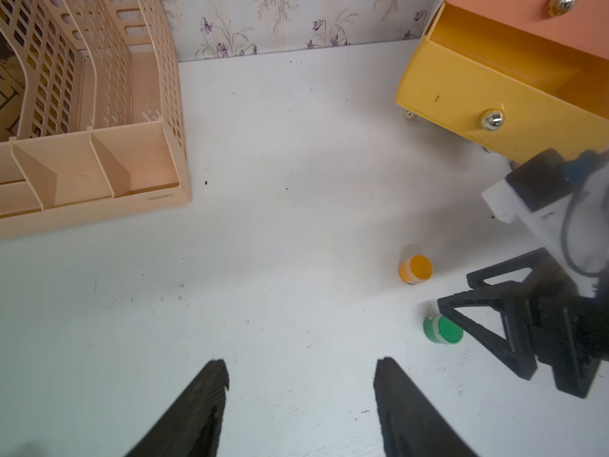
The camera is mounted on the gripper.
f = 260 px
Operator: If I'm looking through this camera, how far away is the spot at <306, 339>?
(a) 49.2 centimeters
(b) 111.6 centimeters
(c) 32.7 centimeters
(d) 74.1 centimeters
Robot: c
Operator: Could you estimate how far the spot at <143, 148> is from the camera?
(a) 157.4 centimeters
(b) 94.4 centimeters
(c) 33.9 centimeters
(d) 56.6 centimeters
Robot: c
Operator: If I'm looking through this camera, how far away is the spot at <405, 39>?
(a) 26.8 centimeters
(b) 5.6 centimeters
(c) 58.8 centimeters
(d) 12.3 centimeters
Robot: c
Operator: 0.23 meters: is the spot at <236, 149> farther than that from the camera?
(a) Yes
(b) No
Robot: a
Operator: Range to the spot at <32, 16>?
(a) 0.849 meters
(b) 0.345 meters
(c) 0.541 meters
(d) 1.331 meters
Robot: b
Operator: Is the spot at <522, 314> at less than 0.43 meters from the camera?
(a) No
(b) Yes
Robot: b
